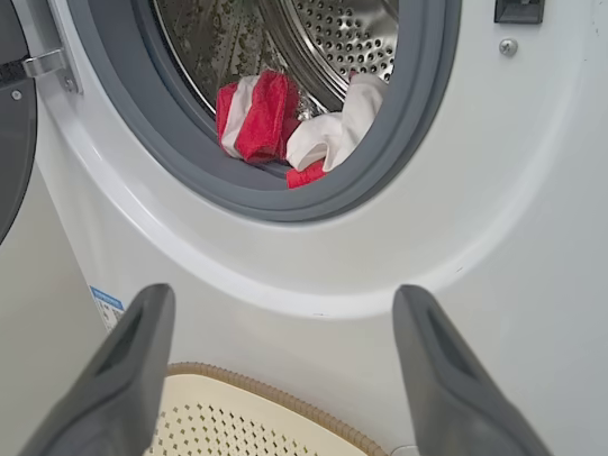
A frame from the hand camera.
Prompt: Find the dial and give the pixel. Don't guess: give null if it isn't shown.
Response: null

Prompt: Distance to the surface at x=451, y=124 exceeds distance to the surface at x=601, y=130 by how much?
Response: 0.059 m

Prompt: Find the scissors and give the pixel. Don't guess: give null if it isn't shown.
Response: null

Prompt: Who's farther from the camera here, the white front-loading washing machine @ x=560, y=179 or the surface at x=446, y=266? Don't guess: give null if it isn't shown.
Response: the surface at x=446, y=266

